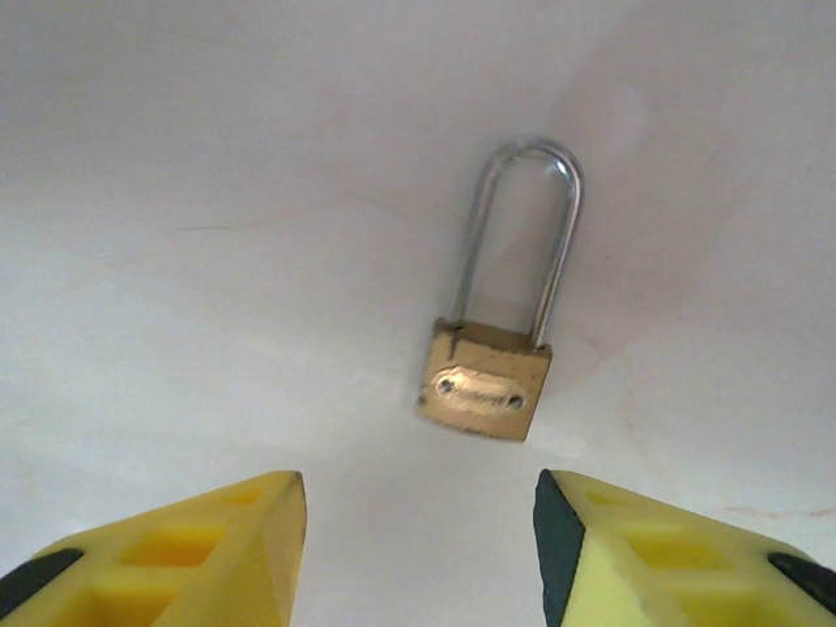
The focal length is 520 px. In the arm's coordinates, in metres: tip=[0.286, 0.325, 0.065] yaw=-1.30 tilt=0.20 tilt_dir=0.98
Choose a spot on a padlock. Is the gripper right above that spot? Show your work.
Padlock: at (486, 379)
Where the gripper would land: (442, 399)
Offset right in the picture ≈ 0.011 m
Offset up in the picture ≈ 0.006 m
Picture right, in the arm's axes = (cos(yaw), sin(yaw)) = (cos(-1.30), sin(-1.30)) = (0.267, -0.964)
Picture up, in the arm's axes = (-sin(yaw), cos(yaw)) = (0.964, 0.267)
Move = offset right * picture right + offset up * picture up = 0.011 * (0.267, -0.964) + 0.006 * (0.964, 0.267) = (0.009, -0.009) m
Goal = tip + move = (0.286, 0.325) + (0.009, -0.009) = (0.295, 0.316) m
Distance to move = sqrt(0.009^2 + (-0.009)^2) = 0.013 m
Lined up (within 0.02 m)? 0.013 < 0.02, so yes
